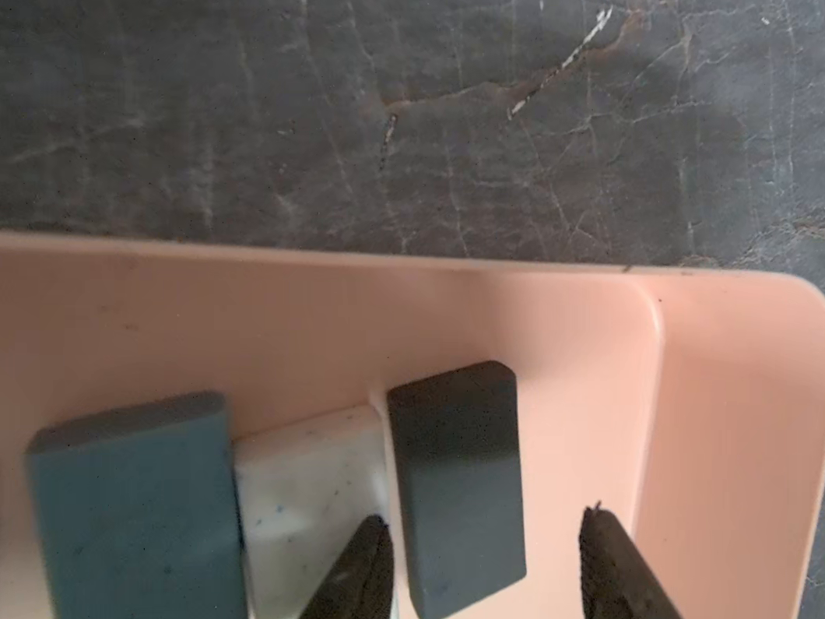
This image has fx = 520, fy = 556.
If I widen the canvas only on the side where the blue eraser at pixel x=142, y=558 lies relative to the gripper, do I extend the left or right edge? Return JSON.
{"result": "left"}

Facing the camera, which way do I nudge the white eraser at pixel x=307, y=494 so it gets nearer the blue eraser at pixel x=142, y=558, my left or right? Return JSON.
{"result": "right"}

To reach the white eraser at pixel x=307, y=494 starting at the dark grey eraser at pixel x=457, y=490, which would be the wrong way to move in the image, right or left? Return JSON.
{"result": "right"}

